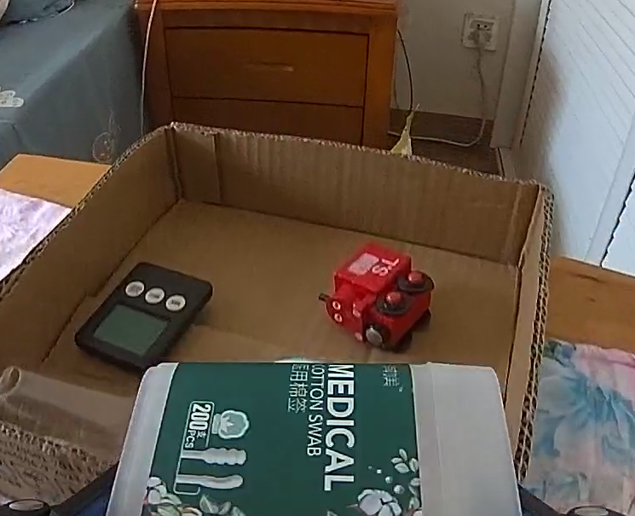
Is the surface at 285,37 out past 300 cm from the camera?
no
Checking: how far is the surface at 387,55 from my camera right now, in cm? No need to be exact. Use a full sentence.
The range from the camera to the surface at 387,55 is 110 cm.
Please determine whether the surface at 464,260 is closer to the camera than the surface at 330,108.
yes
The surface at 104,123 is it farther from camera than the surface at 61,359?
yes
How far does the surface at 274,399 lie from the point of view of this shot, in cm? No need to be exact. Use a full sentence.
In camera coordinates, the surface at 274,399 has a depth of 12 cm.
